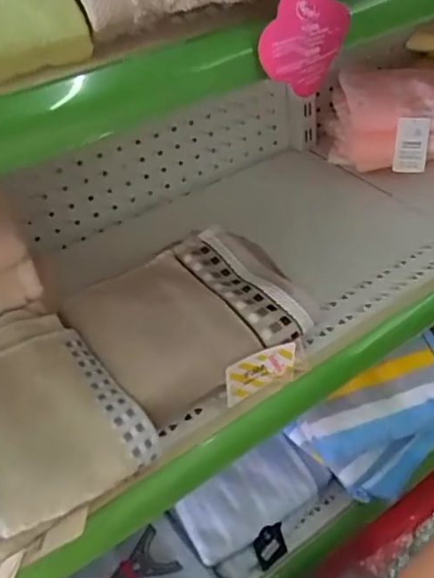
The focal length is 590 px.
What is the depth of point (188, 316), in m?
0.515
